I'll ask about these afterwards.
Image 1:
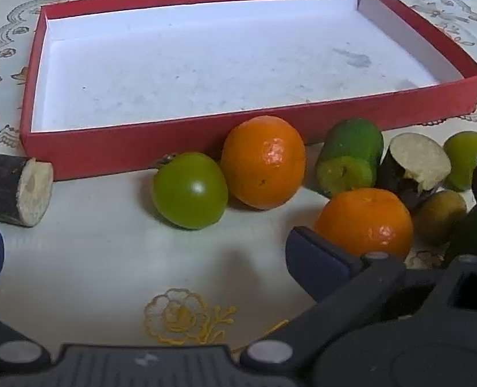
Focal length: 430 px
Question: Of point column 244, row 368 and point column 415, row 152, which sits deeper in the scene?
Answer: Point column 415, row 152.

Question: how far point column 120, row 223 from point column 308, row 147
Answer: 4.5 in.

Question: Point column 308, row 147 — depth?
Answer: 9.6 in.

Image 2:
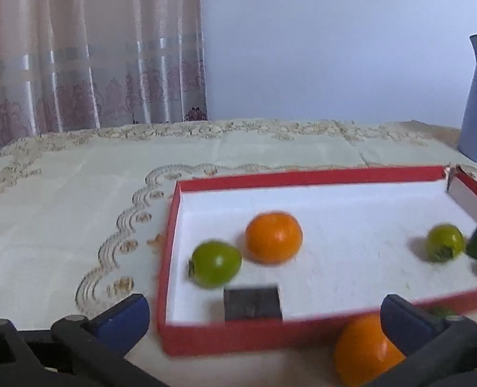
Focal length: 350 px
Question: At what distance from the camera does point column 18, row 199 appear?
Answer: 15.6 in.

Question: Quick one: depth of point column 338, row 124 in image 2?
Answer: 25.2 in.

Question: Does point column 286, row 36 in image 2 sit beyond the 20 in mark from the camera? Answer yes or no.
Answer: Yes.

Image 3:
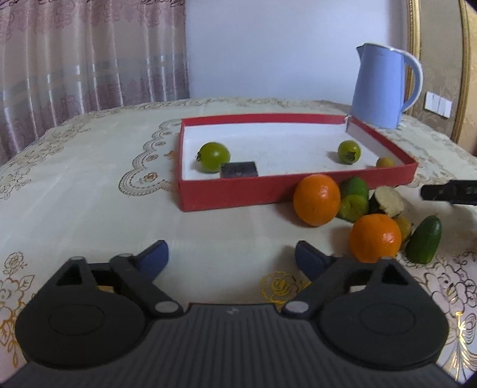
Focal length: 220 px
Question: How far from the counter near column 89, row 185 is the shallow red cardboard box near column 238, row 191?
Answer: 7.4 in.

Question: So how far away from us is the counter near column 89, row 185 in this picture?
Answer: 9.3 in.

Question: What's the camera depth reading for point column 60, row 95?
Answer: 23.9 in.

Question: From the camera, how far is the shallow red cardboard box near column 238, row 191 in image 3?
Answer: 7.6 in.

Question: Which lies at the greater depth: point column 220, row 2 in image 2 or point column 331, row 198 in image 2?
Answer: Point column 220, row 2 in image 2.

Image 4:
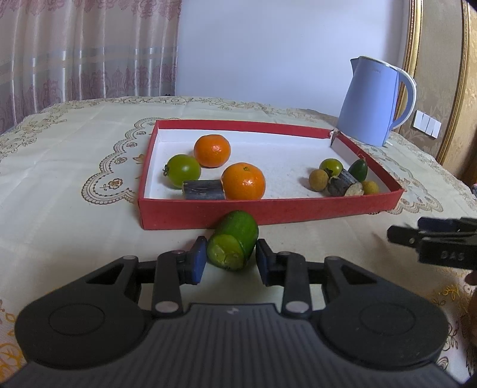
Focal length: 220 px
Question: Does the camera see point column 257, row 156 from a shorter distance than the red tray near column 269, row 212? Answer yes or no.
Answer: No.

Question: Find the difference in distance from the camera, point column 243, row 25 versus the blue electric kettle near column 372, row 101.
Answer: 19.0 in.

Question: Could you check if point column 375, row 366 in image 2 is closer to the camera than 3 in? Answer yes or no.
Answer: No.

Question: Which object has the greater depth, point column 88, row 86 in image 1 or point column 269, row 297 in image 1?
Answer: Point column 88, row 86 in image 1.

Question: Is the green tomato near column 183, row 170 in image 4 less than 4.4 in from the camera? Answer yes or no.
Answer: No.

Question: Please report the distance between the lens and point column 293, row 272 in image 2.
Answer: 10.3 in.

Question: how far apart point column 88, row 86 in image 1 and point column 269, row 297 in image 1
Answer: 7.6 in.

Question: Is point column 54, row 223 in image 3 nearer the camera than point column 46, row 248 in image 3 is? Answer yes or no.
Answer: No.

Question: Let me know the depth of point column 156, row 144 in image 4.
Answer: 11.1 in.

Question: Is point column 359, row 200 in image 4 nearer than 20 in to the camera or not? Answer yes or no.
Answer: Yes.

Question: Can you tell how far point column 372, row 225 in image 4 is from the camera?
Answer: 8.5 in.

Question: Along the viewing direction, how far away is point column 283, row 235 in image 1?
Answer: 7.9 in.

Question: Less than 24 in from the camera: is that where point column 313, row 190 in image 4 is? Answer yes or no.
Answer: Yes.

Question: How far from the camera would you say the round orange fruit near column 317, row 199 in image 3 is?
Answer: 6.5 in.

